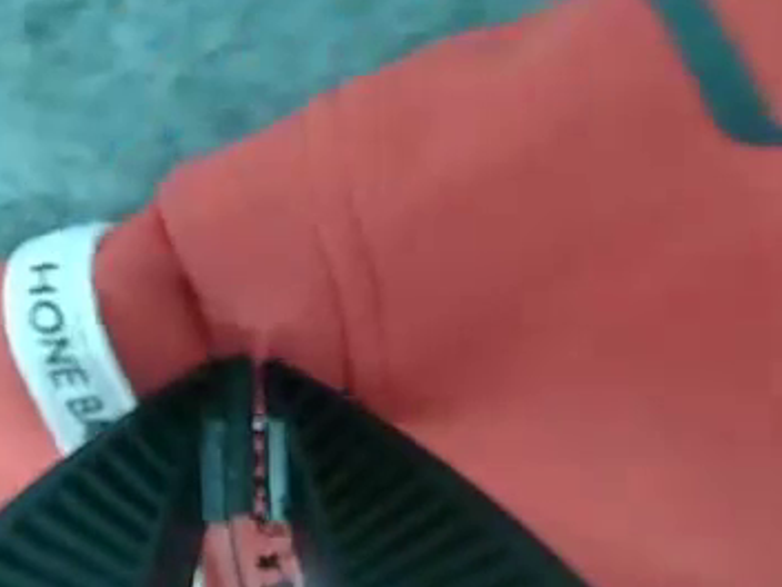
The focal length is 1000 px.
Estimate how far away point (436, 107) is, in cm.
10.5
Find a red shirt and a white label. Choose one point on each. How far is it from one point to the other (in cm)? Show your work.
Red shirt: at (598, 285), depth ≈ 10.9 cm
White label: at (58, 334), depth ≈ 11.1 cm
Difference across the image ≈ 5.9 cm
Depth difference = 11.1 − 10.9 = 0.2 cm
Total distance = √(difference across the image² + depth difference²) = √(5.9² + 0.2²) = 5.9 cm
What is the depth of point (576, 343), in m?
0.111
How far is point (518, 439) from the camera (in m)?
0.115
